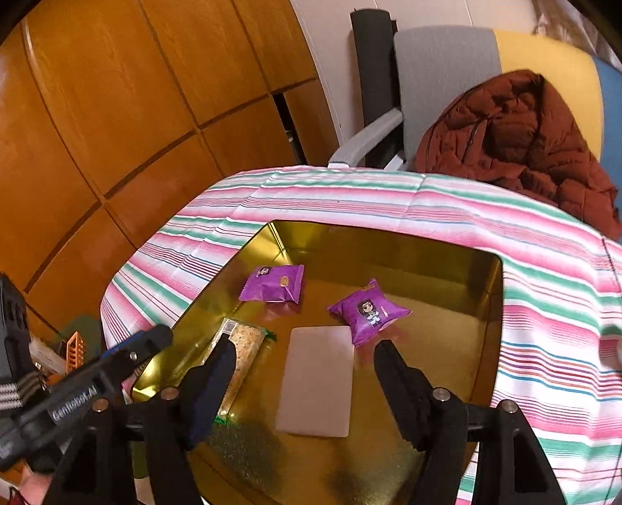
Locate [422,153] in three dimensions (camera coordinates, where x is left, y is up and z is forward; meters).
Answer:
(-0.341, 0.312, 0.683)

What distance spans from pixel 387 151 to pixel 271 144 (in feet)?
1.575

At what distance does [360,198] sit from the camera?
39.8 centimetres

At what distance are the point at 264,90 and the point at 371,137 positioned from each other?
0.543 m

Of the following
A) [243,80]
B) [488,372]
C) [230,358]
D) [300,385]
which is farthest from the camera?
[243,80]

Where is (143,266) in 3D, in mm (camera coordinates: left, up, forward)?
(365, -23, 465)

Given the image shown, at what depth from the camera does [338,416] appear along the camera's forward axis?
16.2 cm

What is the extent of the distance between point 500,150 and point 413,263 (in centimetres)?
65.3

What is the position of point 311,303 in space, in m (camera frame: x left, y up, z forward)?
(0.000, -0.055, 0.271)

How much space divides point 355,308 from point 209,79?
892 millimetres

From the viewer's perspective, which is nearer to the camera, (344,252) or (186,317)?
(186,317)

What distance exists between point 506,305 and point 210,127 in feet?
2.989

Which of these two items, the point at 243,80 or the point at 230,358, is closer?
the point at 230,358

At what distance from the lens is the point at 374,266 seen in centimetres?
28.1

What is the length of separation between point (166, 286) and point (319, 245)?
10.71 inches

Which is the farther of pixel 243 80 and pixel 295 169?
pixel 243 80

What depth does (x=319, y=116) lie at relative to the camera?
3.861 ft

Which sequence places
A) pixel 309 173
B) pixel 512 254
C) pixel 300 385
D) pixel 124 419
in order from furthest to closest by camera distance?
pixel 309 173 > pixel 512 254 > pixel 300 385 > pixel 124 419

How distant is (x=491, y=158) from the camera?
0.591m

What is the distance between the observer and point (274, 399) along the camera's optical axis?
0.198 meters

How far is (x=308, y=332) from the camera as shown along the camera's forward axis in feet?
0.711

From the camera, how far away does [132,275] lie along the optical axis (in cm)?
45.7

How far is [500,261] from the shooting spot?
17.7cm
